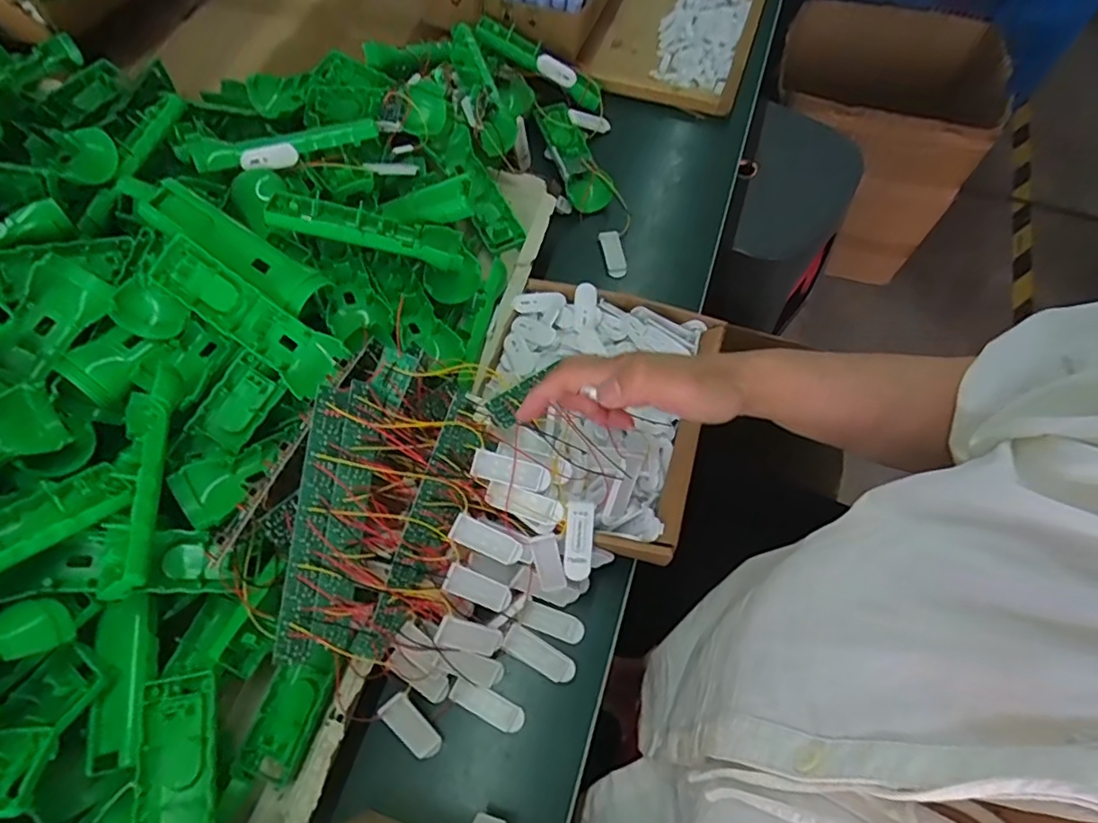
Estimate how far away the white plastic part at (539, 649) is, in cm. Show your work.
Edge pixels: (505, 634), (574, 677)
Real size ≈ 6.4 cm
Size in the image = √((574 − 505)² + (677 − 634)²) = 81 px
Focal length ≈ 600 px
Distance = focal length × real size / size in the image = 600 × 6.4 / 81 = 47.4 cm
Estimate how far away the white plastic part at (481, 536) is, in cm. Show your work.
Edge pixels: (452, 525), (522, 556)
Real size ≈ 5.8 cm
Size in the image = √((522 − 452)² + (556 − 525)²) = 77 px
Distance = focal length × real size / size in the image = 600 × 5.8 / 77 = 45.2 cm
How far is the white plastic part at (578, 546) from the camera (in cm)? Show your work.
Edge pixels: (581, 501), (576, 582)
Real size ≈ 6.1 cm
Size in the image = √((581 − 576)² + (582 − 501)²) = 81 px
Distance = focal length × real size / size in the image = 600 × 6.1 / 81 = 45.2 cm
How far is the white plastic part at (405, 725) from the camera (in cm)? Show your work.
Edge pixels: (388, 700), (435, 754)
Real size ≈ 5.4 cm
Size in the image = √((435 − 388)² + (754 − 700)²) = 72 px
Distance = focal length × real size / size in the image = 600 × 5.4 / 72 = 45.0 cm
